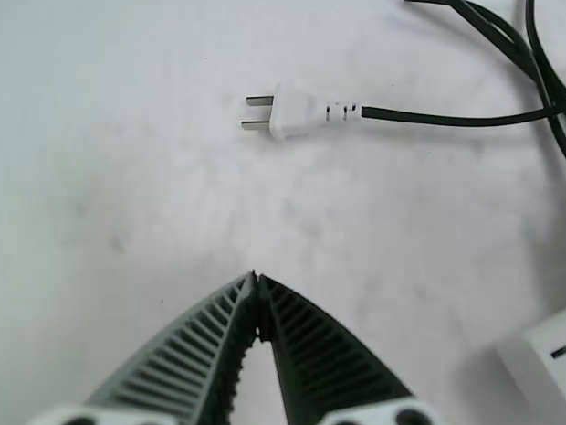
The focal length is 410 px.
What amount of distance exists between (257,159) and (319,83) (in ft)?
0.134

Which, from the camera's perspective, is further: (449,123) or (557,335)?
(449,123)

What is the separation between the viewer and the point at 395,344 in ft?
0.467

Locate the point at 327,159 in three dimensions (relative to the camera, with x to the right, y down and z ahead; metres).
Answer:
(0.017, -0.021, 0.161)

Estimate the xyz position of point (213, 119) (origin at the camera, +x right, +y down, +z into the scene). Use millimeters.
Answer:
(-29, -39, 172)

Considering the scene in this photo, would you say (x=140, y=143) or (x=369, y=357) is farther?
(x=140, y=143)

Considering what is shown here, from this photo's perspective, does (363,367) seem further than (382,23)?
No

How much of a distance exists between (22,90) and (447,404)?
21.5 cm

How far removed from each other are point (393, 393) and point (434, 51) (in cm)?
13.8

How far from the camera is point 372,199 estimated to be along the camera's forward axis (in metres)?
0.156

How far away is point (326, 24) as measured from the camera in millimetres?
178

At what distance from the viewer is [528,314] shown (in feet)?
0.462

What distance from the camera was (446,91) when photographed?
164 mm

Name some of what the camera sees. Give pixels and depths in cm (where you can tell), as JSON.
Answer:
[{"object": "two-prong plug", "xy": [294, 115], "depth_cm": 15.9}, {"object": "cord", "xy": [463, 119]}, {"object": "outlet block", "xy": [544, 357], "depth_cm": 13.5}]

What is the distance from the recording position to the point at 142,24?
0.622 ft

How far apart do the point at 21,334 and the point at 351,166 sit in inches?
5.57

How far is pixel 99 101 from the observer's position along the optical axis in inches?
7.13

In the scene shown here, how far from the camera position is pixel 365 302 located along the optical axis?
147 mm
